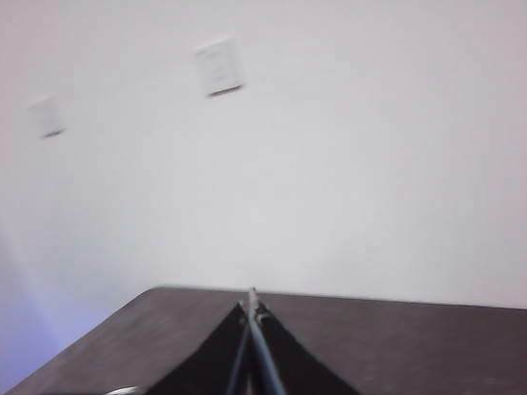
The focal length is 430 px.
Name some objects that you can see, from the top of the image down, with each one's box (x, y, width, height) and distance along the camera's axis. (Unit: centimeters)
- white wall switch: [196, 39, 47, 57], 84.3 cm
- white wall switch: [29, 98, 35, 40], 113.3 cm

